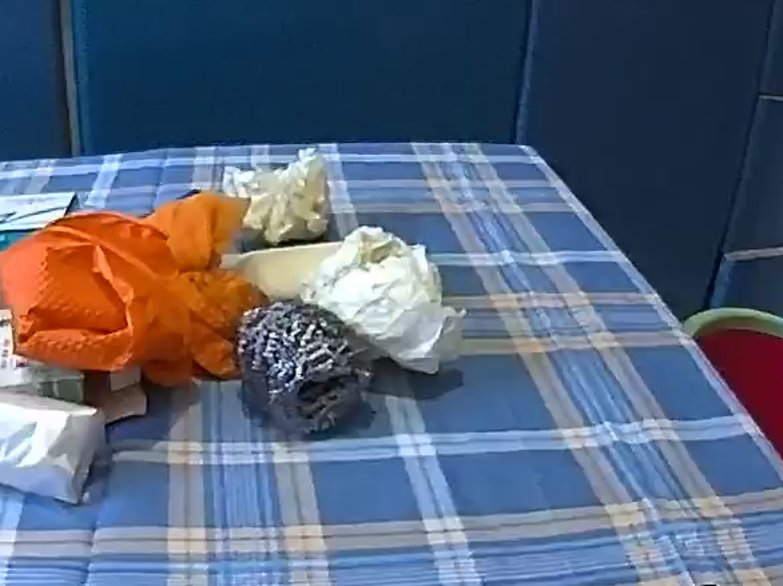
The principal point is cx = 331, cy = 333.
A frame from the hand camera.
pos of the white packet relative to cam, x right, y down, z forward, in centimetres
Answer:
(-11.1, 3.3, 27.6)
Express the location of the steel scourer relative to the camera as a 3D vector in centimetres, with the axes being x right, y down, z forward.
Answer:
(-0.5, 0.5, 30.3)
